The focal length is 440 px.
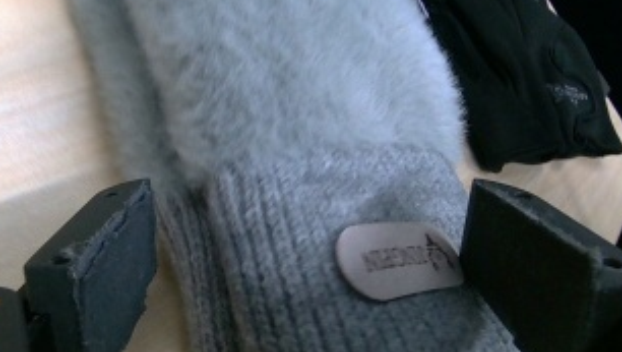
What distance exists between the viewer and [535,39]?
315mm

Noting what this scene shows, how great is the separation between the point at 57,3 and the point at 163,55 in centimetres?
4.8

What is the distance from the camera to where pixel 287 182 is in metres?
0.12

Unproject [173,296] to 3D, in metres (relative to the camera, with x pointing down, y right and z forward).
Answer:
(0.034, -0.039, 0.123)

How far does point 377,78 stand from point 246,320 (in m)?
0.08

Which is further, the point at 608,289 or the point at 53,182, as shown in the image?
the point at 53,182

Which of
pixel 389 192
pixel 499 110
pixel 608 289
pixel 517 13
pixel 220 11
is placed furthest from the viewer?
pixel 517 13

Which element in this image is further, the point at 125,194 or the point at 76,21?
the point at 76,21

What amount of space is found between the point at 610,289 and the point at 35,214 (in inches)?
4.92

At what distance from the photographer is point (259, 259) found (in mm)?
107

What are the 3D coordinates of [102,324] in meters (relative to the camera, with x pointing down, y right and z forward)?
(0.025, -0.035, 0.070)

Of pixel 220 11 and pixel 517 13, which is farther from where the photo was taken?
pixel 517 13

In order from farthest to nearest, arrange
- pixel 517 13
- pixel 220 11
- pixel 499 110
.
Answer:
pixel 517 13
pixel 499 110
pixel 220 11

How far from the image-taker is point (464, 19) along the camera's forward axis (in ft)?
0.89

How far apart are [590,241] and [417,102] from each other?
0.08 m

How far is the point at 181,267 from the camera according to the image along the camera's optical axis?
0.392 feet

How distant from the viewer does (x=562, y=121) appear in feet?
0.98

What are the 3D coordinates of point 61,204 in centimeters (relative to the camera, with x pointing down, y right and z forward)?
(0.8, -6.9, 11.6)

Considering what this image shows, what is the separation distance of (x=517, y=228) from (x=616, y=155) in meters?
0.36

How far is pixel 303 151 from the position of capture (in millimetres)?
121

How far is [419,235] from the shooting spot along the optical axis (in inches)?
3.95

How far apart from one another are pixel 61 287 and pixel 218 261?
58mm

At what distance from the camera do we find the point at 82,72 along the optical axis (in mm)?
131
